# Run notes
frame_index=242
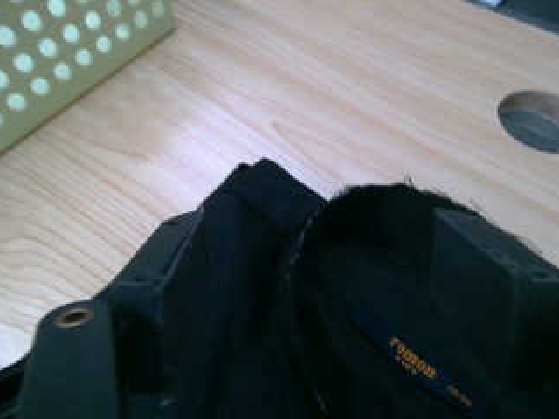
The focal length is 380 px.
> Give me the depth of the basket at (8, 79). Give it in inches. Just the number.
7.6
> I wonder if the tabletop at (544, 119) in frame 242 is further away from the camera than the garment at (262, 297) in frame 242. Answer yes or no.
yes
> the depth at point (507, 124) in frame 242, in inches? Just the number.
8.8
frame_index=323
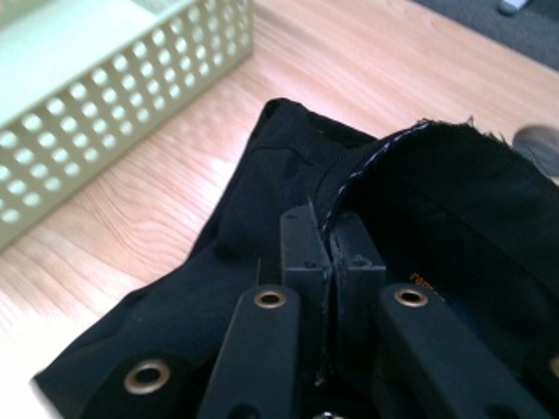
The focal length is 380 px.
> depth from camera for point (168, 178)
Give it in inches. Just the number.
10.5
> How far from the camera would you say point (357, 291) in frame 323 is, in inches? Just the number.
3.0
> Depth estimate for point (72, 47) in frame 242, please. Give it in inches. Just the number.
8.4
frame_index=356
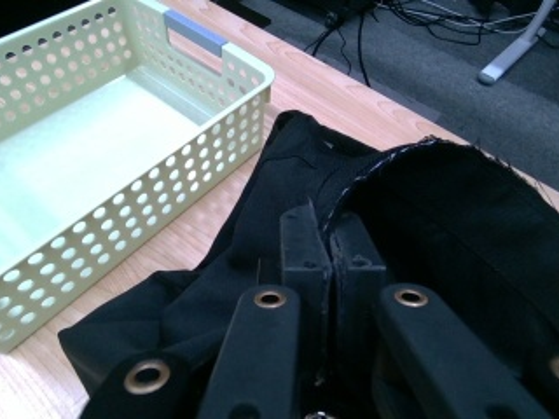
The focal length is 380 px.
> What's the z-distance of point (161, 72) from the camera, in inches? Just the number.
16.6
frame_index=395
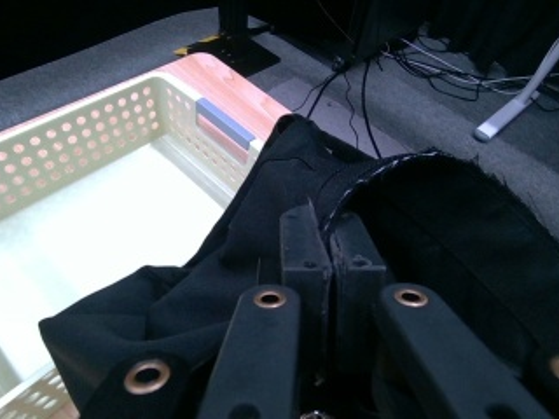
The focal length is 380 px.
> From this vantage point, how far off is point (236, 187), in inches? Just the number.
16.3
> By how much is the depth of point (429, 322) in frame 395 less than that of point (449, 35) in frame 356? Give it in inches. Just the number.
64.5
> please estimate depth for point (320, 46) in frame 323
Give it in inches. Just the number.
13.0
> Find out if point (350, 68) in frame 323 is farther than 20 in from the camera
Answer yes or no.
no
